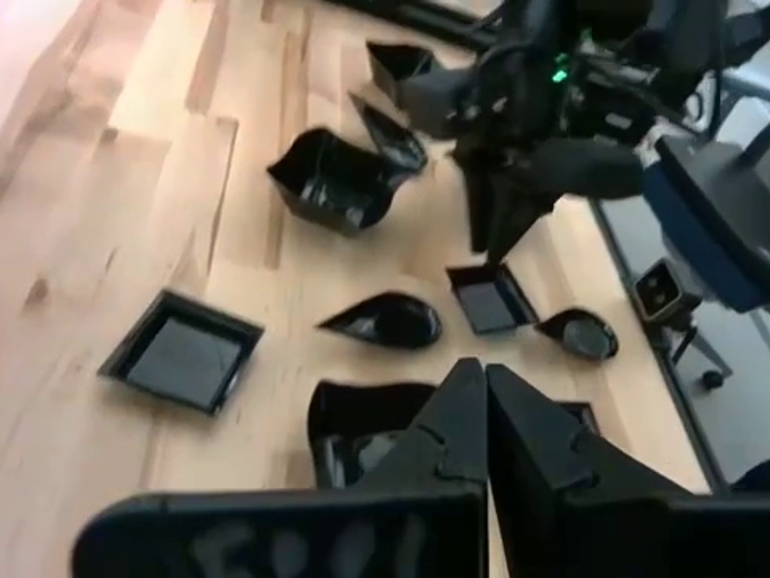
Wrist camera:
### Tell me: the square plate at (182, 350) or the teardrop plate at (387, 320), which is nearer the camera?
The square plate.

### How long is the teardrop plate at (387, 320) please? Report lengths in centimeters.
Approximately 6.6 cm.

